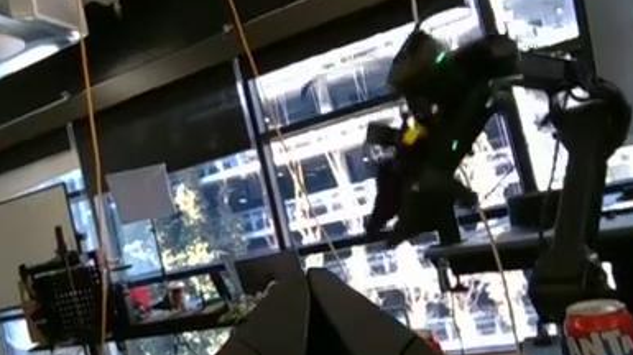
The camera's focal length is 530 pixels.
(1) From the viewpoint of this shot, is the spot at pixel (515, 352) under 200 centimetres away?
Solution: yes
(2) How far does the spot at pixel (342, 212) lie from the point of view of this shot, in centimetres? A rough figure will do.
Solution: 334
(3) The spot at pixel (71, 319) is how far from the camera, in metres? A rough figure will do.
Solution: 2.30
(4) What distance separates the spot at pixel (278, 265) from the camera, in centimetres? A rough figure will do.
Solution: 245
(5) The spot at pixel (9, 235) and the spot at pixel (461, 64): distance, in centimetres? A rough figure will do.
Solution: 332
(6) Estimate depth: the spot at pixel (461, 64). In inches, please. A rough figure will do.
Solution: 24
